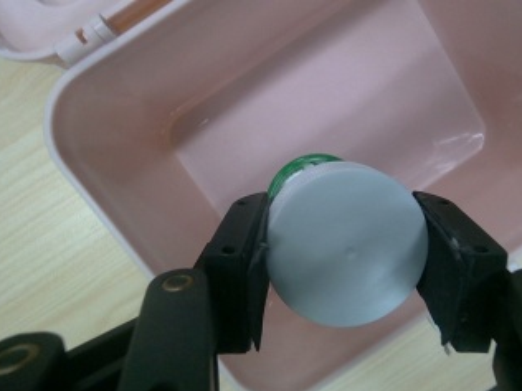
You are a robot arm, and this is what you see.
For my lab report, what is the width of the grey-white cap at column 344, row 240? 4.0 centimeters
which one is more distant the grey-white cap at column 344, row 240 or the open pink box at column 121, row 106 the open pink box
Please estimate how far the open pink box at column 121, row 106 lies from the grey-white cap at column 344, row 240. 14.5 centimeters
